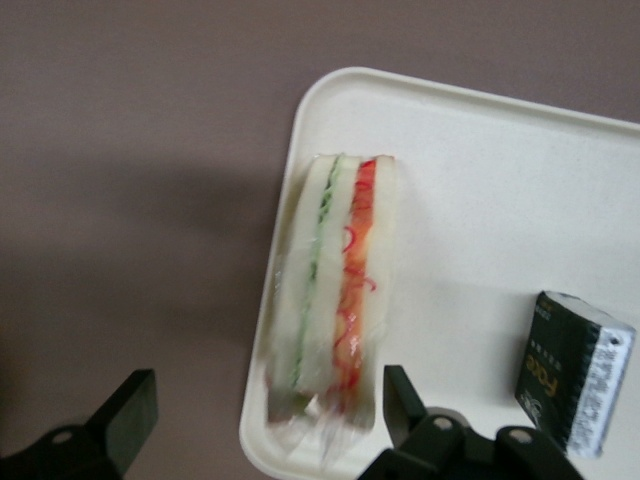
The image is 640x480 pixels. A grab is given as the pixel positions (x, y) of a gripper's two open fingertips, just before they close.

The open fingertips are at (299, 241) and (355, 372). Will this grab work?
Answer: No

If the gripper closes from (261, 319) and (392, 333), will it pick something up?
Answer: Yes

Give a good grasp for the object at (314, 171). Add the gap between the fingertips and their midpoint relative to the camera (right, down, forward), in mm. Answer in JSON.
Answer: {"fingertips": [[255, 299], [401, 318]], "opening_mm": 75, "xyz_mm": [3, 32, 196]}

